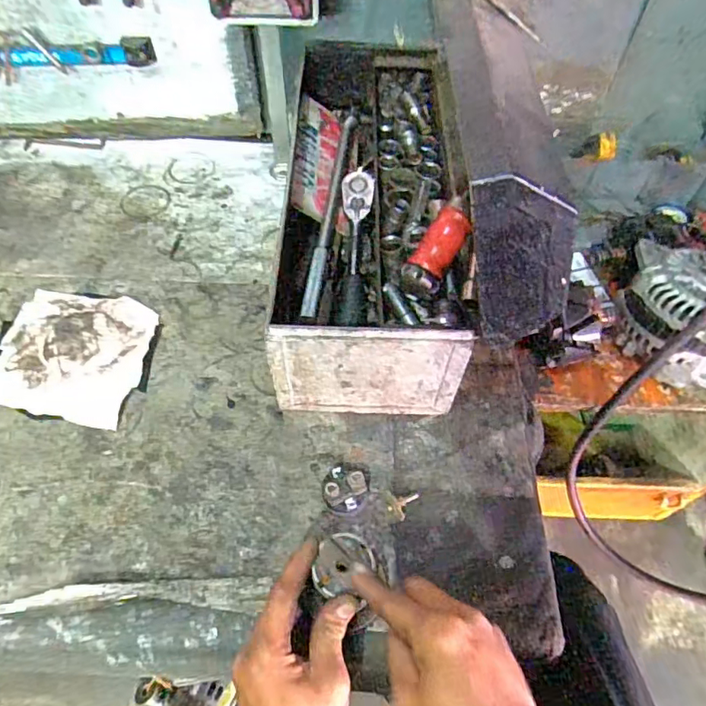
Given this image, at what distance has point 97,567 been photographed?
492mm

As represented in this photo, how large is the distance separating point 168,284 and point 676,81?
815 millimetres

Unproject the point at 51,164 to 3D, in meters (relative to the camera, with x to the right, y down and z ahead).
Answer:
(-0.461, -0.288, 0.808)

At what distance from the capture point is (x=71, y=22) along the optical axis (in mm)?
704

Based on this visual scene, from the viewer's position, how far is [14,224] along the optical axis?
0.738 metres

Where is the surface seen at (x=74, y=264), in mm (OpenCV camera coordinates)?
(-365, -116, 696)

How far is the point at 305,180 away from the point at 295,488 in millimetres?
359

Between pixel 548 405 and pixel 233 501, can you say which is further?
pixel 548 405

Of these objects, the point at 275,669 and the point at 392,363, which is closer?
the point at 275,669

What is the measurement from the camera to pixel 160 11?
693mm

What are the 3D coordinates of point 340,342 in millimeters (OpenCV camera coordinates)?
(-11, -9, 471)

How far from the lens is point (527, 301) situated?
0.407 metres

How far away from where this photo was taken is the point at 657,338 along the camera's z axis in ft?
2.072

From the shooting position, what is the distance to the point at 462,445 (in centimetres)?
56.1

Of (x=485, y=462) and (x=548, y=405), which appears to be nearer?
(x=485, y=462)

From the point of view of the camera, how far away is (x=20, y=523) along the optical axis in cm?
51.4

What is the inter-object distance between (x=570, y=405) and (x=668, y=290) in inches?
6.89

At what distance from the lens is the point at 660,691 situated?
0.948 metres

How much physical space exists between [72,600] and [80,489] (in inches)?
4.16

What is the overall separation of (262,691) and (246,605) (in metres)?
0.122

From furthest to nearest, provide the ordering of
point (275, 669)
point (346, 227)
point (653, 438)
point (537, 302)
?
point (653, 438) > point (346, 227) > point (537, 302) > point (275, 669)

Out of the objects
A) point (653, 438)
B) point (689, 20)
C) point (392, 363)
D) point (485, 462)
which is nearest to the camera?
point (392, 363)

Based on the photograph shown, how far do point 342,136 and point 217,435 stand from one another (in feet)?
1.378
